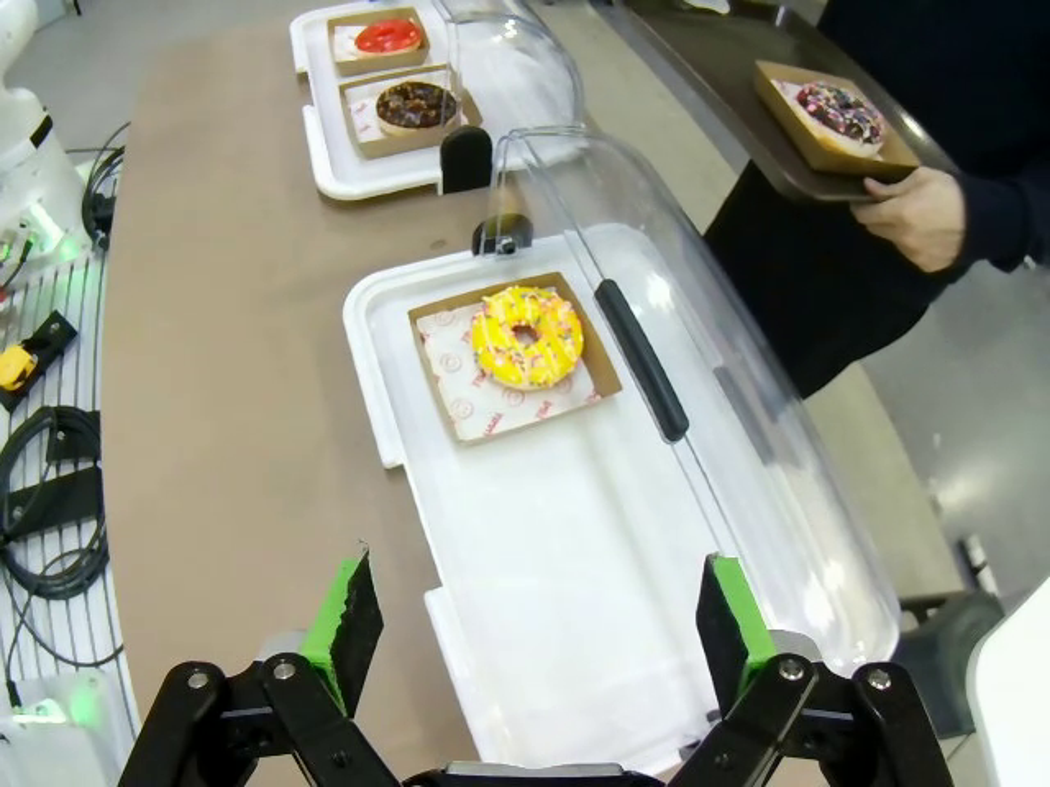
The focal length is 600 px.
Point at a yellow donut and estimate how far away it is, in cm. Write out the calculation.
Pixel: (527, 332)
Edge pixels: (471, 337), (581, 337)
Size in the image = 581 - 471 = 110 px
True size ~ 9.1 cm
Depth = focal length * true size / size in the image = 600 * 9.1 / 110 = 49.6 cm
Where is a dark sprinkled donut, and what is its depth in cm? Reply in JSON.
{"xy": [840, 110], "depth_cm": 43.1}
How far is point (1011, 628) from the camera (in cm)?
45.3
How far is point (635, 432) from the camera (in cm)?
49.3
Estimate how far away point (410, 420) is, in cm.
47.2
